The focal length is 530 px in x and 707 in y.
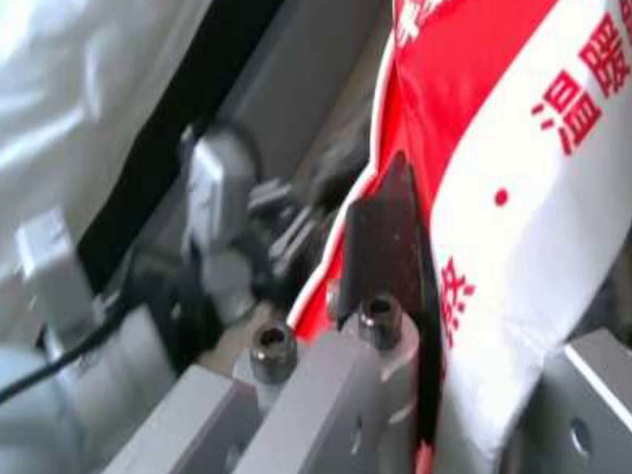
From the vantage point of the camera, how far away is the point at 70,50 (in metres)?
0.730

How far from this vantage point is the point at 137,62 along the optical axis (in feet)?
2.640

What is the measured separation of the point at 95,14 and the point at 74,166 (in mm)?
164

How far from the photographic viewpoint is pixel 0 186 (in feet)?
2.240

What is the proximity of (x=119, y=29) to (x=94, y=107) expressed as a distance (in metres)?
0.091

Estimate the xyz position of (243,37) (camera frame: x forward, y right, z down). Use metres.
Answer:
(0.935, -0.127, -0.267)

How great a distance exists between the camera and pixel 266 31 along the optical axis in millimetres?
960

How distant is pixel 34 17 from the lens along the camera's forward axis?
680 mm

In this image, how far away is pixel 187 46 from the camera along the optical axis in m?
0.854

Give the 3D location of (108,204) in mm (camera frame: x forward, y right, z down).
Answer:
(899, -335, -42)

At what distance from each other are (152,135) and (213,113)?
4.21 inches

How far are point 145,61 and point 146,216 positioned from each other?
21.9 centimetres

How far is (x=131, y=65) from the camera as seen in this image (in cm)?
80.1

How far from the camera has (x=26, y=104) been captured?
0.698 meters

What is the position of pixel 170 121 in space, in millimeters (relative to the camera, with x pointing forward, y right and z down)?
(905, -242, -147)

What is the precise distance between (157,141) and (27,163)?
234mm

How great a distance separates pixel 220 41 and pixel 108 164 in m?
0.237

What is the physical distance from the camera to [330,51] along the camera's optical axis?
1021mm
